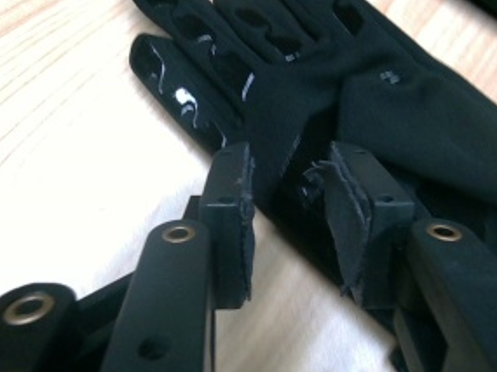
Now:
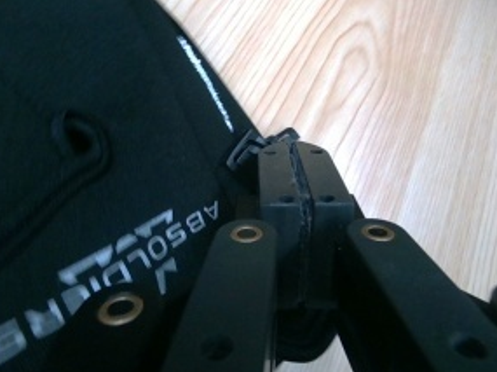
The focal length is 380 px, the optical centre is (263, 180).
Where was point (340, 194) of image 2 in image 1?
on the gripper
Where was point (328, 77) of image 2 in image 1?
out of view
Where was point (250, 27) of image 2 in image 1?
out of view
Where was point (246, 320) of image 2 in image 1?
on the gripper
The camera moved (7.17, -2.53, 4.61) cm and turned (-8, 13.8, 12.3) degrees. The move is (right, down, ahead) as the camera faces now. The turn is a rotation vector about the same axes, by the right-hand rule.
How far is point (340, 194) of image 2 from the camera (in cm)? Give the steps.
In image 1: it moves with the camera, so can't triangulate
Depth: about 8.5 cm
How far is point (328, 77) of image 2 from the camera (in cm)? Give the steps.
In image 1: out of view, so can't triangulate
Depth: about 13.8 cm
